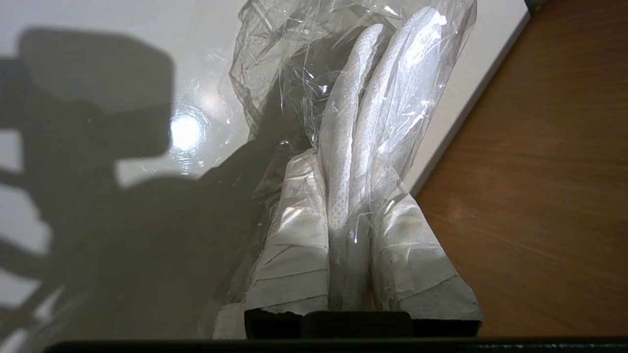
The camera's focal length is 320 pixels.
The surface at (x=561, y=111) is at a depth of 158 millimetres.
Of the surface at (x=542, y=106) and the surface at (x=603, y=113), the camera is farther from the surface at (x=542, y=106).
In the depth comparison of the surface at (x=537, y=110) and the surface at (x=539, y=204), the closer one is the surface at (x=539, y=204).
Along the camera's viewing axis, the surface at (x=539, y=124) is 164 millimetres out.
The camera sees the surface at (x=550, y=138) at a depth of 155 millimetres.
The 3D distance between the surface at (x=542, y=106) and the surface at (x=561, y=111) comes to 11 millimetres.
